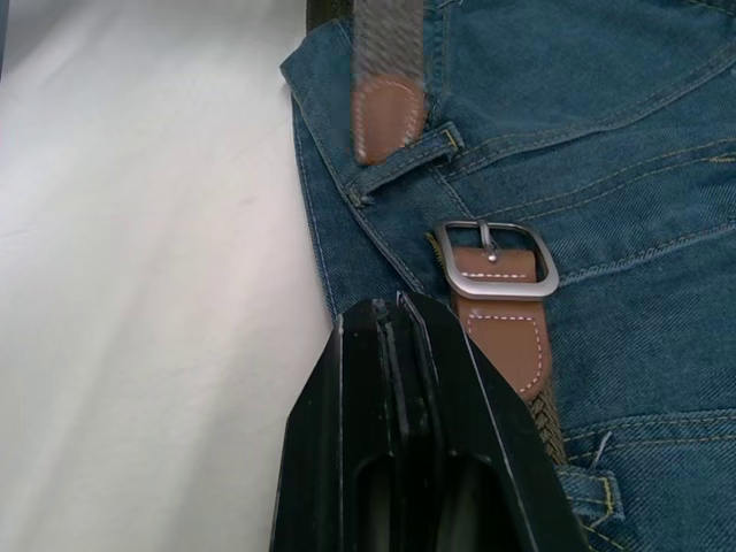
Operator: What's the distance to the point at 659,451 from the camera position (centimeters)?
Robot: Around 10.2 cm.
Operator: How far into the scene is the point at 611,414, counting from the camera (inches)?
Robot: Roughly 4.2 in from the viewpoint.
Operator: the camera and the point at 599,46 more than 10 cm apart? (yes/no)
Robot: Yes.
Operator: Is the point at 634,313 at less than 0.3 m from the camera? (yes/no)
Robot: Yes.
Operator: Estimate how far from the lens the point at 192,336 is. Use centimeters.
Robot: Somewhere near 12.4 cm.
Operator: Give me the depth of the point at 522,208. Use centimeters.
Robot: 14.4 cm from the camera.
